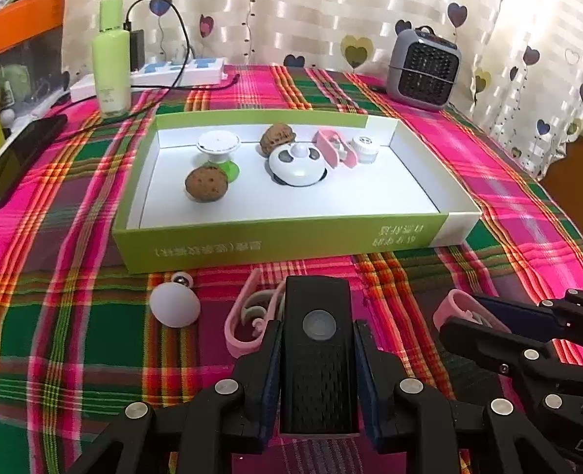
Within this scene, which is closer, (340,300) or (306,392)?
(306,392)

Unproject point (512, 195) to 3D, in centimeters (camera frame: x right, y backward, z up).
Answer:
(26.6, -29.1, 5.5)

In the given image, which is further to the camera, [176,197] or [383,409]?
[176,197]

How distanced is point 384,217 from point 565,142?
100.0 centimetres

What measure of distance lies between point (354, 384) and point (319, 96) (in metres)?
0.397

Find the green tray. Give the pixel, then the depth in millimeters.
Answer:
(268,238), 165 millimeters

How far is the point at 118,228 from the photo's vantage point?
142 millimetres

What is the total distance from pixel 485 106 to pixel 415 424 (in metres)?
0.823

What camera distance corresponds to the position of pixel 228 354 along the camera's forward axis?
137mm

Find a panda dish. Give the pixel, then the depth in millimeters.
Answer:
[296, 163], 227 millimeters

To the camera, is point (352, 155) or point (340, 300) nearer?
point (340, 300)

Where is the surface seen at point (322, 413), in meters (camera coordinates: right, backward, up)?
(0.009, -0.088, -0.059)

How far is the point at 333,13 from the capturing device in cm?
47.1

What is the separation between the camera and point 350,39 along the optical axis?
51.5 centimetres

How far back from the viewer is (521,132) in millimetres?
702

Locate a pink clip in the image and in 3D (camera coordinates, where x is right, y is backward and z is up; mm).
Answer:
(246,321), at (-22, -141, -41)

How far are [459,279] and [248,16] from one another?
0.544 metres

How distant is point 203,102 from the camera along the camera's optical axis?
33.8 cm

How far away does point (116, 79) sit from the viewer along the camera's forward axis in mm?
276

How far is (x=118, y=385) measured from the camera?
116 millimetres
